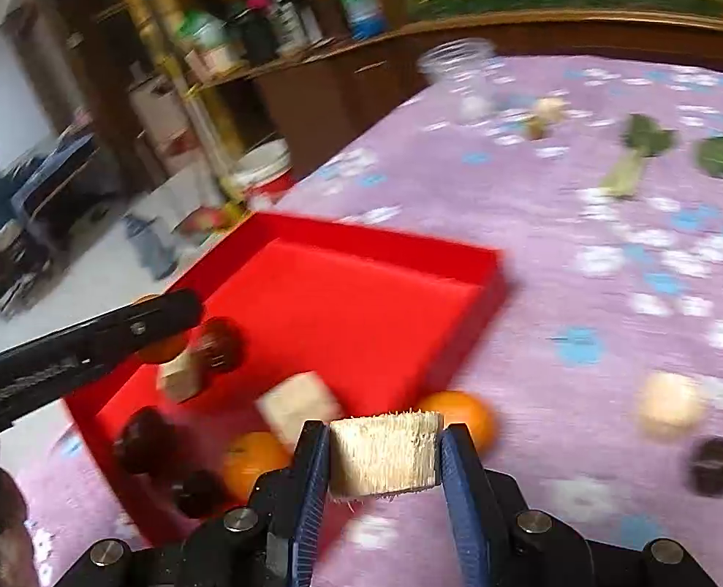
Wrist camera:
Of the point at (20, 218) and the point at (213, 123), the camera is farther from the point at (20, 218).
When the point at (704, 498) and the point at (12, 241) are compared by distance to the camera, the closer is the point at (704, 498).
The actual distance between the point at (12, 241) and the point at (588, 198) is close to 143 inches.
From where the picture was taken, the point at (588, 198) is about 12 inches away.
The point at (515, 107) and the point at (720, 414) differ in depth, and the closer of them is the point at (720, 414).
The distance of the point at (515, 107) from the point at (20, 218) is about 139 inches.
